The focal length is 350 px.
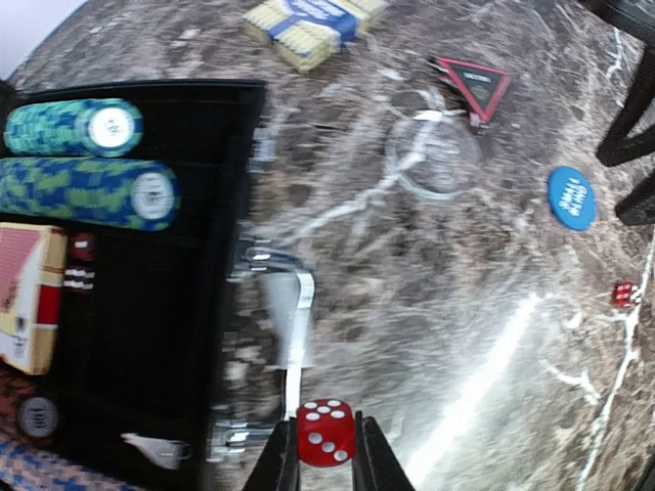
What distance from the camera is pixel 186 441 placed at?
0.17 meters

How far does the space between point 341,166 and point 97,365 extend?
19.5 cm

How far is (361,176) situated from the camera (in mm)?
212

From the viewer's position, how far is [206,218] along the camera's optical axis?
19.8 cm

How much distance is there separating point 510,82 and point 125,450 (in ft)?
1.24

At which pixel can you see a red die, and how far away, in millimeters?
[326, 432], 82 millimeters

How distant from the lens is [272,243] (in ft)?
0.66

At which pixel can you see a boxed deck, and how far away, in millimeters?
[26, 297], 162 millimeters

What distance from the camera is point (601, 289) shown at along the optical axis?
0.652ft

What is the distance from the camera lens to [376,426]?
80 mm

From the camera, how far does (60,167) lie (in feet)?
0.54

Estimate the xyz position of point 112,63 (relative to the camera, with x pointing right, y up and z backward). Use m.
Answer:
(-0.173, 0.153, -0.232)

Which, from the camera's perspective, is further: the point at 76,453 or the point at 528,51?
the point at 528,51

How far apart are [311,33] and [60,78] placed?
0.23 metres

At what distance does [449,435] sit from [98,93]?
1.028ft

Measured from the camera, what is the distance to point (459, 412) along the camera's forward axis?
0.18 metres

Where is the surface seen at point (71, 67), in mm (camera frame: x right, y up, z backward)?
(-223, 161, -232)

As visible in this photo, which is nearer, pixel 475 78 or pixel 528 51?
pixel 475 78

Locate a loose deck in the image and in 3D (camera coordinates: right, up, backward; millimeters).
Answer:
(312, 20), at (-4, 161, -215)

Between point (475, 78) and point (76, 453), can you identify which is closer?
point (76, 453)
